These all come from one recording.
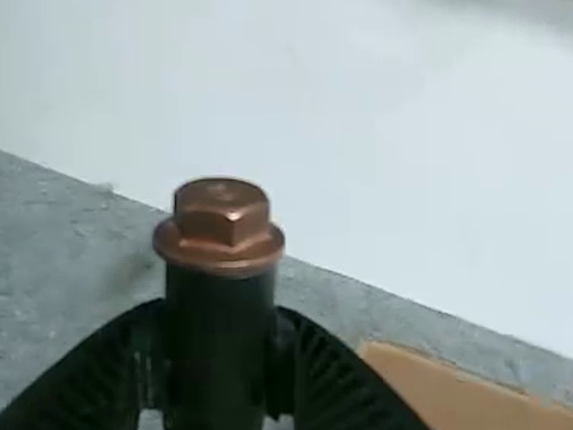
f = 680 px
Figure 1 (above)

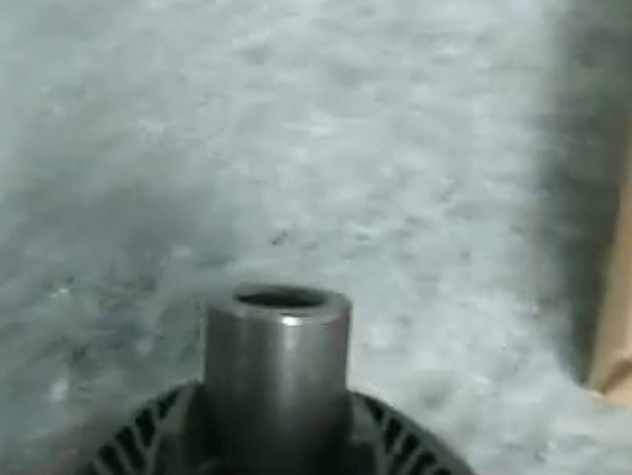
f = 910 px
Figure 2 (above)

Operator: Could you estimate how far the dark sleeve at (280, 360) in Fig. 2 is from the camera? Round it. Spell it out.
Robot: eleven centimetres
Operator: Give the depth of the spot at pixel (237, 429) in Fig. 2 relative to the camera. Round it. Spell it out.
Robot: twelve centimetres
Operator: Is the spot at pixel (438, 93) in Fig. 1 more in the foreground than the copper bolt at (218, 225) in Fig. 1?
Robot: no
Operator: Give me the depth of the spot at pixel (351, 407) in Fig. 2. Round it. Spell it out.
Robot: twelve centimetres
